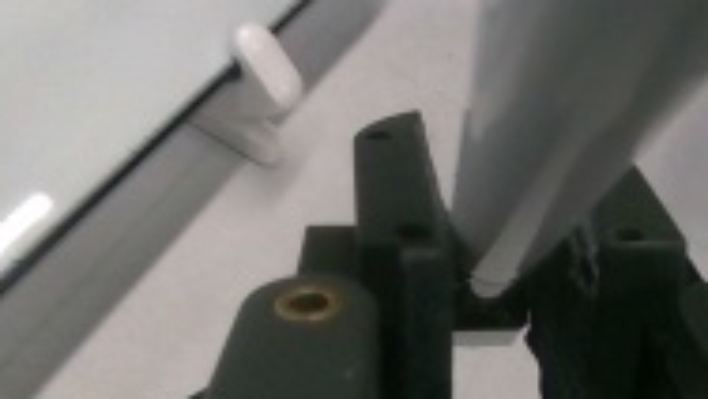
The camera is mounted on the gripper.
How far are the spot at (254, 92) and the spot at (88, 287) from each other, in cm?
6.2 cm.

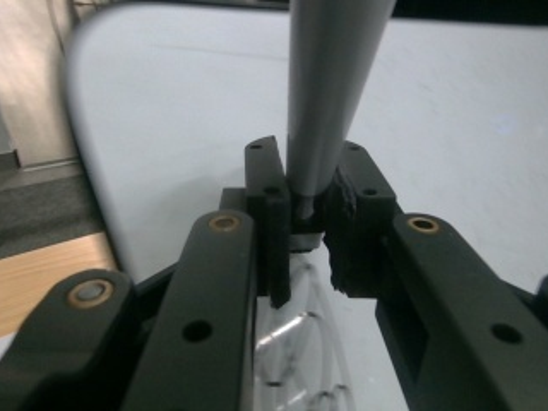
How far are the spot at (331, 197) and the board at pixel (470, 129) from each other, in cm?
14.1 cm.

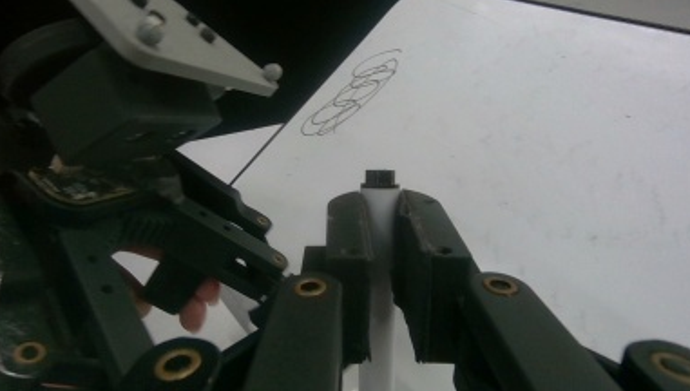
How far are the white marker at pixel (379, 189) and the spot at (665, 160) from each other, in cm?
18.7 cm.

